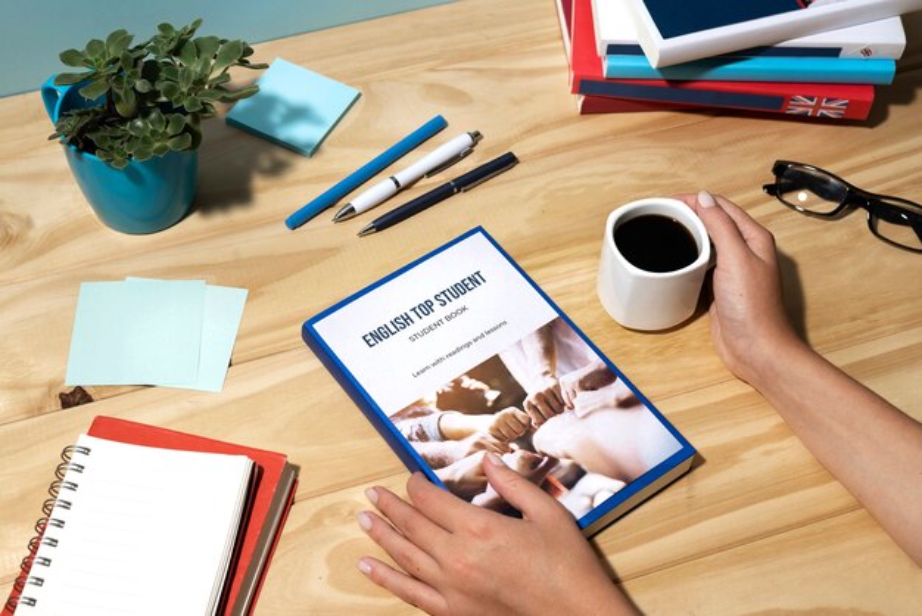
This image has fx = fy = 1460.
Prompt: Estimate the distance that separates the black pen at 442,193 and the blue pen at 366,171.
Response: 64 millimetres or so.

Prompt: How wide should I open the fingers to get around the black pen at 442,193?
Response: 11 millimetres wide.

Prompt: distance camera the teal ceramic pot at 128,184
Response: Roughly 1049 millimetres from the viewpoint.

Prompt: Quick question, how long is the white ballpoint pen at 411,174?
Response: That's around 131 millimetres.

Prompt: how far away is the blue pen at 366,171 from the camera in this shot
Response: That's 1130 millimetres.

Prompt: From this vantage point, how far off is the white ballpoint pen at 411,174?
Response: Maybe 1123 millimetres.

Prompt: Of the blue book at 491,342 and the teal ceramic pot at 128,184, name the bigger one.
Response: The blue book is bigger.

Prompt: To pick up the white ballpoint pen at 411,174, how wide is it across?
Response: Close to 13 millimetres.

